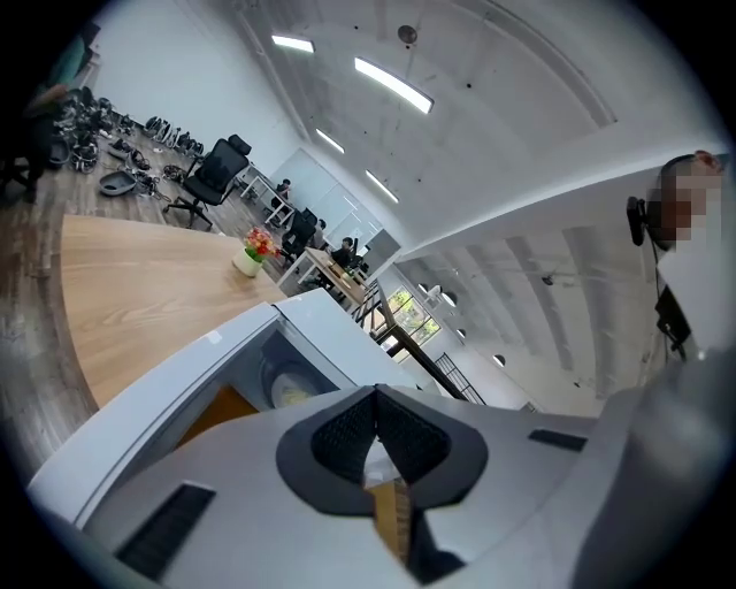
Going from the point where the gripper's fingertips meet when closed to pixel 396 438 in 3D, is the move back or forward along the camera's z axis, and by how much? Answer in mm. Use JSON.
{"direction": "back", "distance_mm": 28}

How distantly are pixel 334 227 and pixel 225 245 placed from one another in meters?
4.653

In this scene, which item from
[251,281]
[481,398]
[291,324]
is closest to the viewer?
[291,324]

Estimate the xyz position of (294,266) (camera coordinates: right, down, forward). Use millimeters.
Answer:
(-949, -381, 2068)

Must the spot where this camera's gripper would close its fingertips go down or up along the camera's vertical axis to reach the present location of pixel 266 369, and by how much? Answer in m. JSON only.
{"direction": "down", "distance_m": 0.130}

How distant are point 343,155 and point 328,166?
0.564 metres

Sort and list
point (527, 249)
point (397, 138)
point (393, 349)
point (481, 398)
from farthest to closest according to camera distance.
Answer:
1. point (481, 398)
2. point (397, 138)
3. point (527, 249)
4. point (393, 349)

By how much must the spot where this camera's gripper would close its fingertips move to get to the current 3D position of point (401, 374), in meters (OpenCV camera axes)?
(0.087, 0.181, 0.381)

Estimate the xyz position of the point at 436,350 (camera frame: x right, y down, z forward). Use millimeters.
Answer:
(2385, 1949, 5902)

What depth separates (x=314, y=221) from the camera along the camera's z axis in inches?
102.46

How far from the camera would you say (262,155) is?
3742mm

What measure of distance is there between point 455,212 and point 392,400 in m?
4.402

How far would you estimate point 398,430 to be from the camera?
0.266ft

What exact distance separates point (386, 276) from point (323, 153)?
4411mm

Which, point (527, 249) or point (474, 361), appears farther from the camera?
point (474, 361)

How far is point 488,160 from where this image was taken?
191.5 centimetres

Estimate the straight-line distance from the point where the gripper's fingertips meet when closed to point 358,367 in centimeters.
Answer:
23.8

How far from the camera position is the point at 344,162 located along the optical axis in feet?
14.659

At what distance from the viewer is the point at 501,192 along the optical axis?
7.020 ft

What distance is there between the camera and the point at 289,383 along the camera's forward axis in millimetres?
390

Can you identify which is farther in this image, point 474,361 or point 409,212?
point 474,361

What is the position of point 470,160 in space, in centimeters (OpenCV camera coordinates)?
(164.6, -223.3, 217.4)

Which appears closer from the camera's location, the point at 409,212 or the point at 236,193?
the point at 236,193

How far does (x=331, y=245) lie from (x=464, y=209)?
363.3 centimetres

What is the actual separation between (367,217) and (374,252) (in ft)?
3.510

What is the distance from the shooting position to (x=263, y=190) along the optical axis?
13.360 ft

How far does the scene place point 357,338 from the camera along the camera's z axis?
0.437 m
